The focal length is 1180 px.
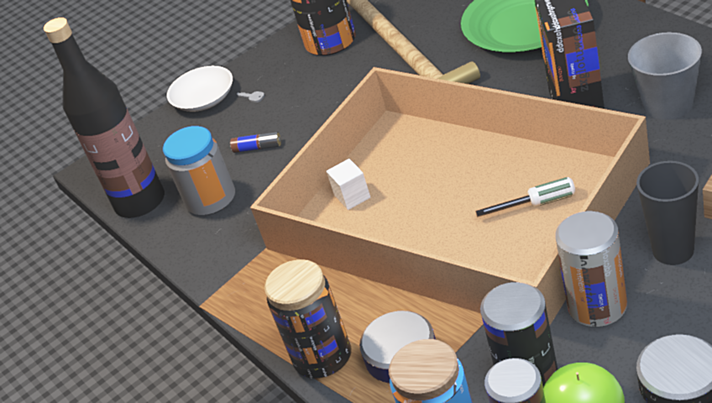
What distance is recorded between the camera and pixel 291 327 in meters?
1.285

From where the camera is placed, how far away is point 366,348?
1.315m

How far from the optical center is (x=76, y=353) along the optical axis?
259.8 cm

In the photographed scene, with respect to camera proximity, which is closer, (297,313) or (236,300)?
(297,313)

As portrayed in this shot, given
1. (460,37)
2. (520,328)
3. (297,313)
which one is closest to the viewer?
(520,328)

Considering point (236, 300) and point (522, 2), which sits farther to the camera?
point (522, 2)

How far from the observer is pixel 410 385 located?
3.680 ft

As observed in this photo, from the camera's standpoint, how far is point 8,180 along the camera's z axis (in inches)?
124.31

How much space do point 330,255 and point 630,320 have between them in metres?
0.374

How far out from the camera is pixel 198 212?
1607mm

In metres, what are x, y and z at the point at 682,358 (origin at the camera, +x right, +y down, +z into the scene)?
(0.334, 0.160, 1.206)

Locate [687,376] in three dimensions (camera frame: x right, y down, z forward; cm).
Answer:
(33.4, 17.6, 118.7)

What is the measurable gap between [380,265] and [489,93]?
297 mm

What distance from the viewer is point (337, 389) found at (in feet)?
4.356

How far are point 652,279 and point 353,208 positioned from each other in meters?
0.406

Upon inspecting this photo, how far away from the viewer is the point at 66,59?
4.918 ft

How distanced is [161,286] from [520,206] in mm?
1396
